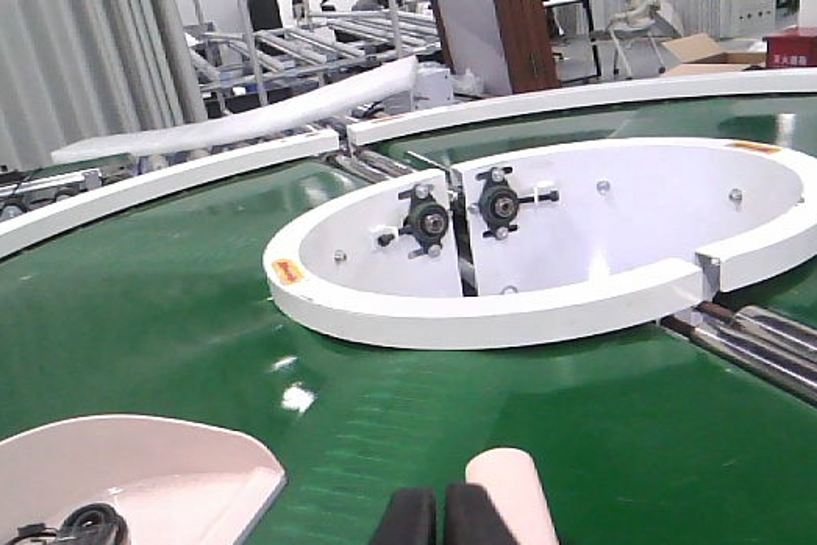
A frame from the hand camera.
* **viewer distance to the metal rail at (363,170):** 54.4 inches
